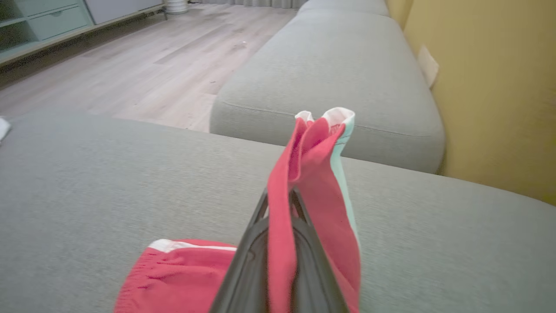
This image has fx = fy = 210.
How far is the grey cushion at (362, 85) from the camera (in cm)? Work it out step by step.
Real size ≈ 50.3 cm
Edge pixels: (245, 64), (432, 99)
Apparent size = √((432 - 245)² + (99 - 64)²) = 190 px
Depth = focal length · real size / apparent size = 210 · 50.3 / 190 = 55.6 cm
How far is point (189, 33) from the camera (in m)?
2.095
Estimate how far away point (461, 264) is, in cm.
20.7
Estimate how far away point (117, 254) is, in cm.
20.3
